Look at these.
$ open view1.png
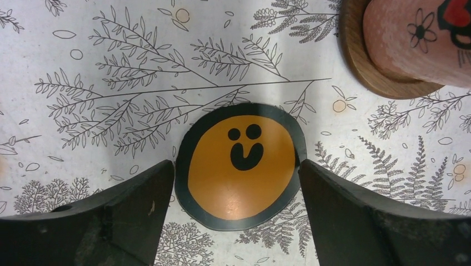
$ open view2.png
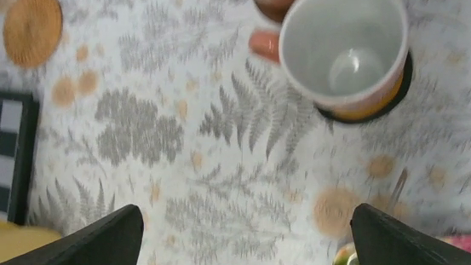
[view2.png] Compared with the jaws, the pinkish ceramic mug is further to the right in the image.
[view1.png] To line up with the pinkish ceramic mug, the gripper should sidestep right.
